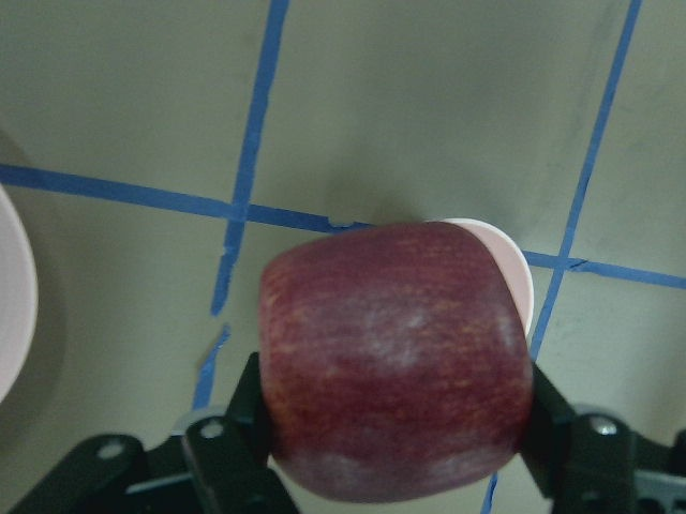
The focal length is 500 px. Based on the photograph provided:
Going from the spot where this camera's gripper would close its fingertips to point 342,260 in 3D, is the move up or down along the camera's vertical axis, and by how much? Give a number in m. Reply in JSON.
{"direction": "up", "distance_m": 0.037}

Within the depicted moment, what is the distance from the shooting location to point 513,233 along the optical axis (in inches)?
14.07

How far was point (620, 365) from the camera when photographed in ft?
1.41

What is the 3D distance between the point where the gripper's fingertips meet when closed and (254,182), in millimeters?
164

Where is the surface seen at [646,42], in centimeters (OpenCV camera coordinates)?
(21.2, -15.3, 35.9)

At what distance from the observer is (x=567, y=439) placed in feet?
0.34

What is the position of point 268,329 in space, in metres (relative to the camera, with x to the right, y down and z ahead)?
(-0.020, 0.017, 0.118)

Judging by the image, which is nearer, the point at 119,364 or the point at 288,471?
the point at 288,471

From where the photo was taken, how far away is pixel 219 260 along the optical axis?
0.29 meters

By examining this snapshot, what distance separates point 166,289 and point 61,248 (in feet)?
0.18

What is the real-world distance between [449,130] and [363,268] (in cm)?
22.7

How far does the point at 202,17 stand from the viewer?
25.7 cm

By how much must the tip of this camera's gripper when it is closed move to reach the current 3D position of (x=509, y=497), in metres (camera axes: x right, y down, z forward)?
(0.120, 0.164, 0.258)

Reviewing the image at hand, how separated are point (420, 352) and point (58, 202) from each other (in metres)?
0.22

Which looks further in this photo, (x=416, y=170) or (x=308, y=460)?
(x=416, y=170)

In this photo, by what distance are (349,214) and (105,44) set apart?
157 millimetres

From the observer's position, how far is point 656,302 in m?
0.43

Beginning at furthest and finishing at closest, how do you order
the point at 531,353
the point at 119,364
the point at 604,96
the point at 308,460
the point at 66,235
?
1. the point at 531,353
2. the point at 604,96
3. the point at 119,364
4. the point at 66,235
5. the point at 308,460

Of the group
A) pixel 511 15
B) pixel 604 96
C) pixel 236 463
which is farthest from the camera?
pixel 604 96

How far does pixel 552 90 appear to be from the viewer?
341mm

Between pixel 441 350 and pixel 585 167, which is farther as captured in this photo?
pixel 585 167

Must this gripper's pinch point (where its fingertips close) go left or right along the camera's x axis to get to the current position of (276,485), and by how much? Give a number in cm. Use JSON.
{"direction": "left", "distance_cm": 2.4}

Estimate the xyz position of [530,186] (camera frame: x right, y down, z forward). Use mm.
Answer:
(125, -48, 353)

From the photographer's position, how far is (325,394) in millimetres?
107

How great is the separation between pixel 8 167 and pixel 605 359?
438 mm

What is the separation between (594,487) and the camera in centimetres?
7.9

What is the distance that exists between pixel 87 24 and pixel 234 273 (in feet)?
0.48
